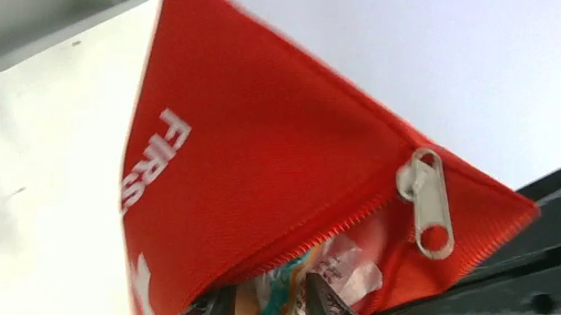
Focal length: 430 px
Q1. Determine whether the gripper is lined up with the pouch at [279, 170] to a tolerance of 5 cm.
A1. Yep

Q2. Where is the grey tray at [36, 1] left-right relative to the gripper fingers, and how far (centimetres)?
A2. Measured sideways from the fingers, the position of the grey tray at [36, 1] is 16 cm left.

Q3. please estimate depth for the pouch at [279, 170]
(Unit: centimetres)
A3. The pouch at [279, 170] lies at roughly 13 cm from the camera.

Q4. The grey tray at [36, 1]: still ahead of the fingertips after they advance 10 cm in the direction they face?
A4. Yep

